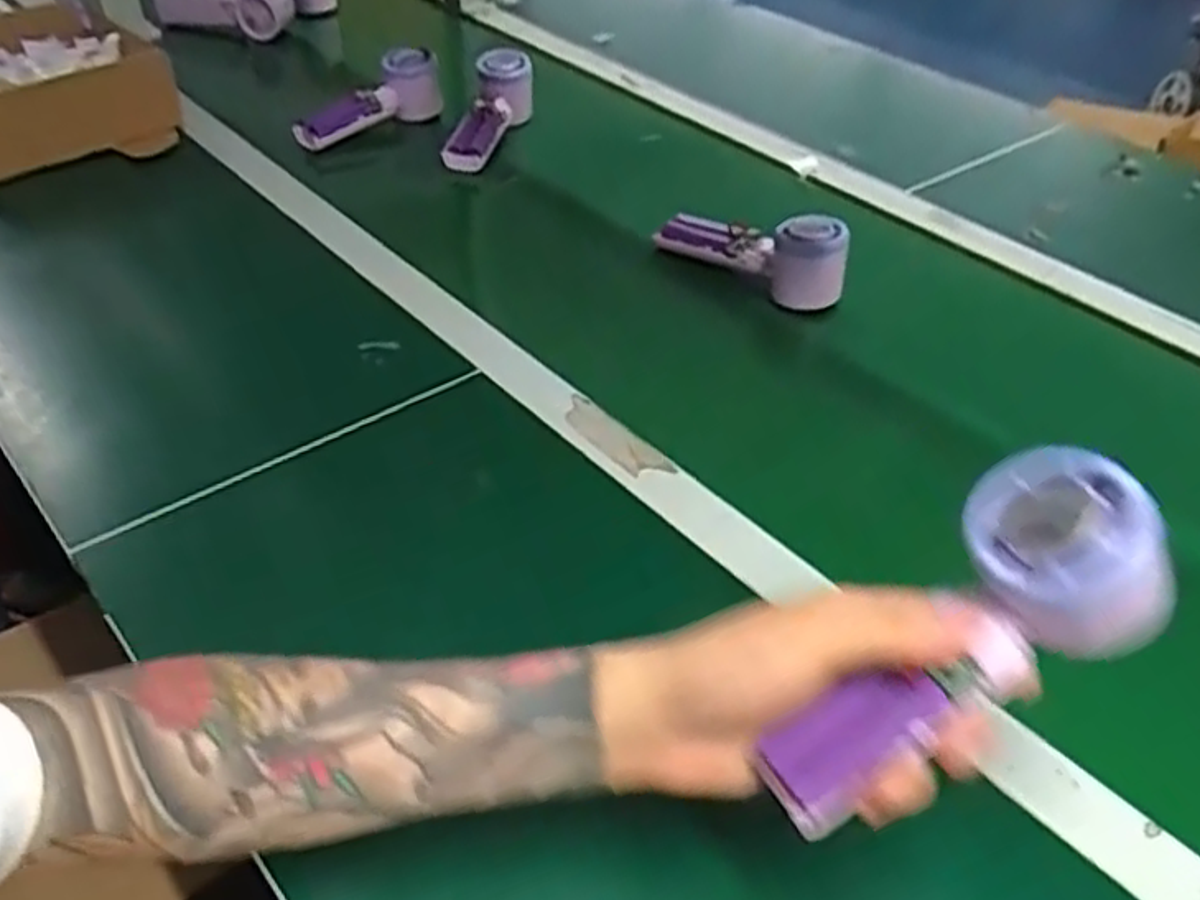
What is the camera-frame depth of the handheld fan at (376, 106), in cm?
96.1
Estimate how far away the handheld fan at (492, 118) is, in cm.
95.7
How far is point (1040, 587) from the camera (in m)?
0.322
